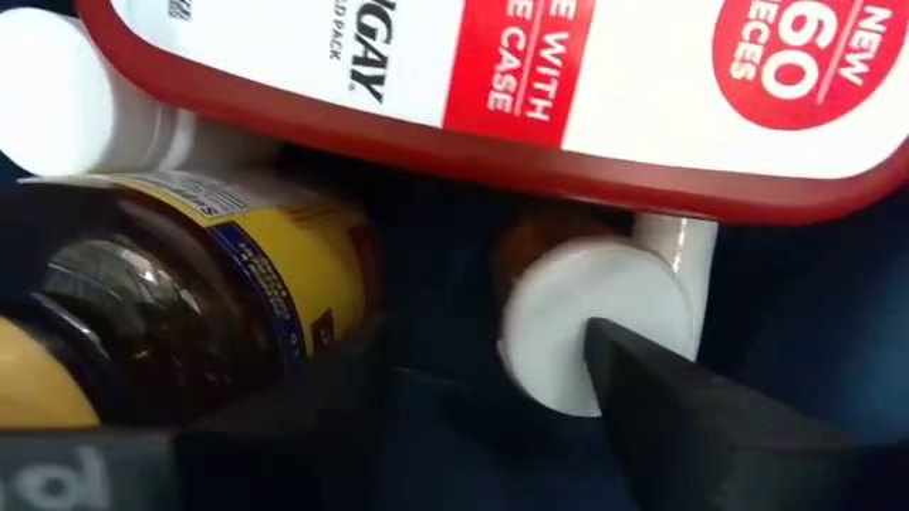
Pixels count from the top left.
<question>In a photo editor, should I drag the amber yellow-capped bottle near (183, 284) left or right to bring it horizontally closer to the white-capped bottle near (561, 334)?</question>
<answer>right</answer>
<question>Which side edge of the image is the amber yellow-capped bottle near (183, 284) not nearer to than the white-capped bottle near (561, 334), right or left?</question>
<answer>right</answer>
